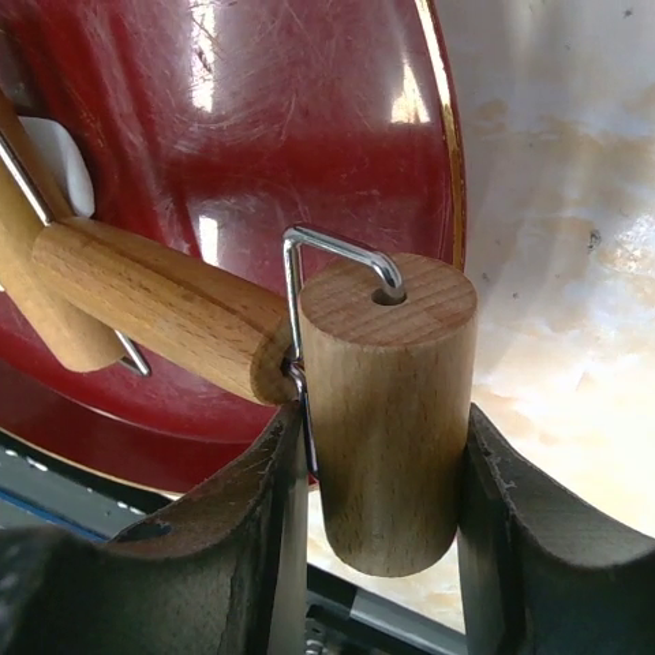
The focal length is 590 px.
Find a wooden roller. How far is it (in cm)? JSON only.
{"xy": [388, 355], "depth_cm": 9.5}
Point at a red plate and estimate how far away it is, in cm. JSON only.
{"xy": [255, 112], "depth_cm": 15.6}
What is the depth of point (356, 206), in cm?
16.4
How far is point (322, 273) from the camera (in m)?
0.110
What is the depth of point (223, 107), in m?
0.158
